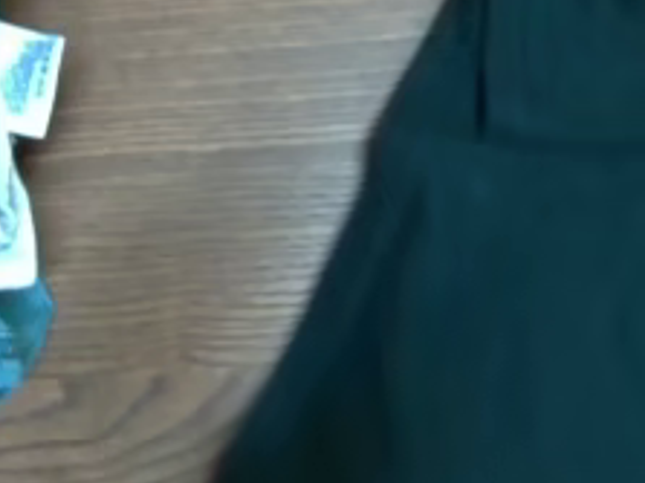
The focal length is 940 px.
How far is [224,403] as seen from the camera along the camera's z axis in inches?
15.04

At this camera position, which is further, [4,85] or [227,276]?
[227,276]

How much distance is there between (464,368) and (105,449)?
0.482 ft

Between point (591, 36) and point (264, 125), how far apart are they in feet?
0.467

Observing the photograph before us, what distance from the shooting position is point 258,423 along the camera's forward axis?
0.380 m

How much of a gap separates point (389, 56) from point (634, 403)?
0.175 meters

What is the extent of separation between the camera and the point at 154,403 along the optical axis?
0.383 meters

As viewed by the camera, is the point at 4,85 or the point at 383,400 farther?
the point at 383,400

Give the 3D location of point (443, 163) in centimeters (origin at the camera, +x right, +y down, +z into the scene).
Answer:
(5.0, -3.2, 38.5)

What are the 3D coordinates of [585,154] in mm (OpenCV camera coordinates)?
(110, -36, 385)

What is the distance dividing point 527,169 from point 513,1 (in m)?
0.071

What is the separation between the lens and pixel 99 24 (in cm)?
39.8

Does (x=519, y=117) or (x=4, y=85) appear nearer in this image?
(x=4, y=85)

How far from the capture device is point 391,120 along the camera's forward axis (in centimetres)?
38.9

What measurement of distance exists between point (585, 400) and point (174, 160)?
194mm

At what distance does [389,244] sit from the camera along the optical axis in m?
0.384

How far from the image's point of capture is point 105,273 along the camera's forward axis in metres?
0.388

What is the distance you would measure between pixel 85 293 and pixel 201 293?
0.153 feet

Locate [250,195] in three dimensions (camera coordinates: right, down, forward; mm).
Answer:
(-29, -19, 389)

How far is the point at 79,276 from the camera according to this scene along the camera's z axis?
1.274 feet

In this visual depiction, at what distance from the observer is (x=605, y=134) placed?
38.6 cm
